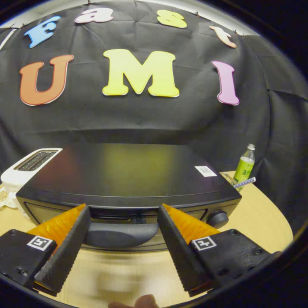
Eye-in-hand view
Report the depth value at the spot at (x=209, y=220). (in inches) Roughly 6.9 in from the viewpoint.
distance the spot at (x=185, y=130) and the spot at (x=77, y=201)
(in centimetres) Straight line: 61.0 cm.
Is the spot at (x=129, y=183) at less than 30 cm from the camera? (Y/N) Y
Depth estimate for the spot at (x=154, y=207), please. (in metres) Estimated at 0.147 m.
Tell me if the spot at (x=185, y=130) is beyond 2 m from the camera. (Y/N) N
